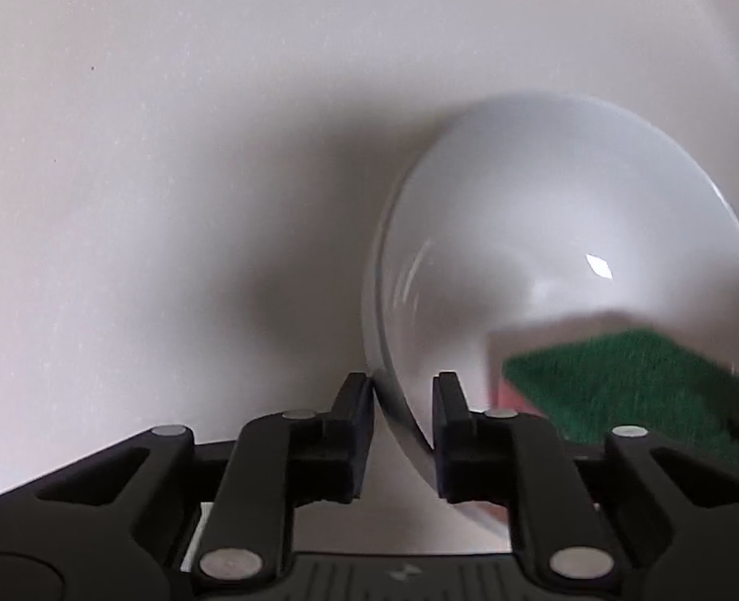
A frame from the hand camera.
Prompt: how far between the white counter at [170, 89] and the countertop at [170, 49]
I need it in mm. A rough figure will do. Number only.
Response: 21

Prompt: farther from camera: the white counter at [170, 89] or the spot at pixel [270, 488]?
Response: white counter at [170, 89]

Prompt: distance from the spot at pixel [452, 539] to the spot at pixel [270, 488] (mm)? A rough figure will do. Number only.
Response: 150

